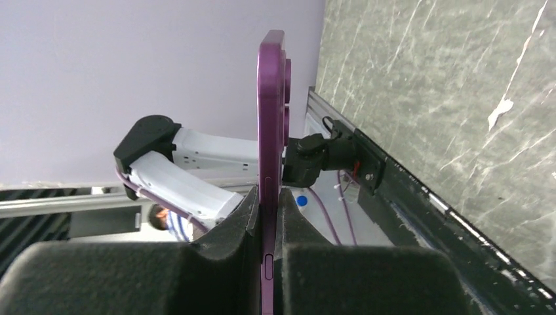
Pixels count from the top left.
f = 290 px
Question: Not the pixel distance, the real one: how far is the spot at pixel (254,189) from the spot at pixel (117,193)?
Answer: Roughly 0.801 meters.

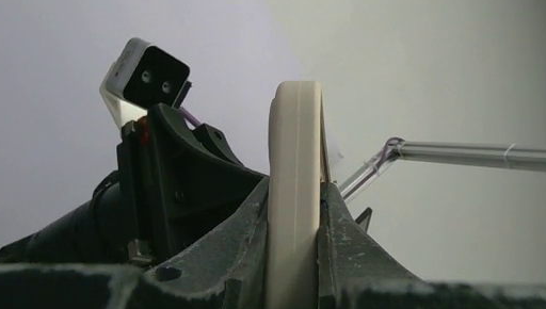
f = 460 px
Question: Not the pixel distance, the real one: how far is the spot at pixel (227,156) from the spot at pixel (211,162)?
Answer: Roughly 0.040 meters.

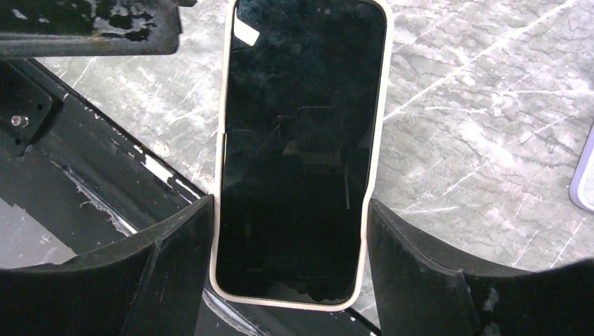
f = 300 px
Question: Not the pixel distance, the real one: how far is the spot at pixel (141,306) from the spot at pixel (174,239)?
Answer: Roughly 0.023 meters.

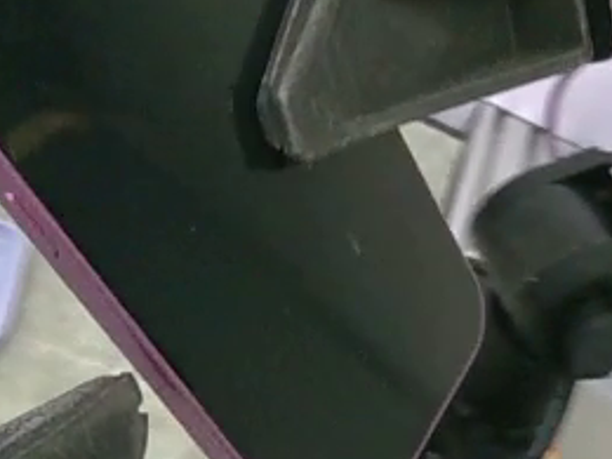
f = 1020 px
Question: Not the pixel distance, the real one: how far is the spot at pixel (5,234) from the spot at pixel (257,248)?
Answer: Roughly 0.365 meters.

